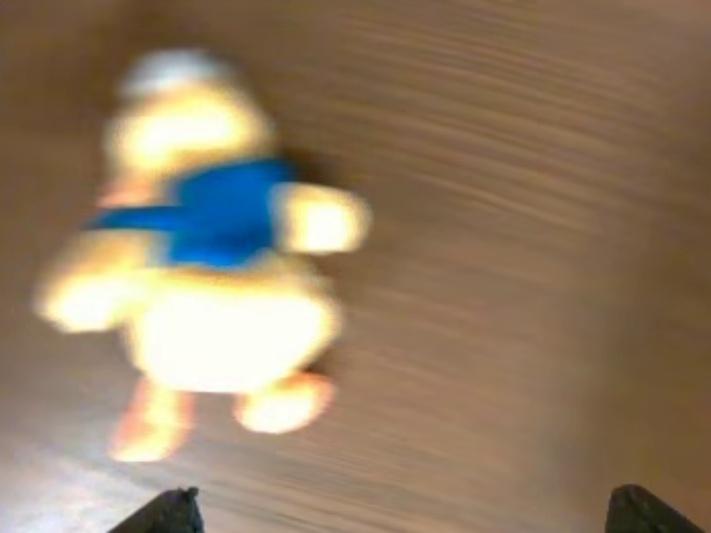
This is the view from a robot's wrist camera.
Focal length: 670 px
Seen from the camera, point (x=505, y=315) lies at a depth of 265 mm.
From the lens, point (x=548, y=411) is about 265 mm away.
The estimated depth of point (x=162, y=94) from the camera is 248 mm.
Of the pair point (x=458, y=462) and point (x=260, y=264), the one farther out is point (x=458, y=462).
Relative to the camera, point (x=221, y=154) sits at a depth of 245 mm.
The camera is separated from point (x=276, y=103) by 277 mm.
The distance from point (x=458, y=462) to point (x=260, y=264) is 121 mm.
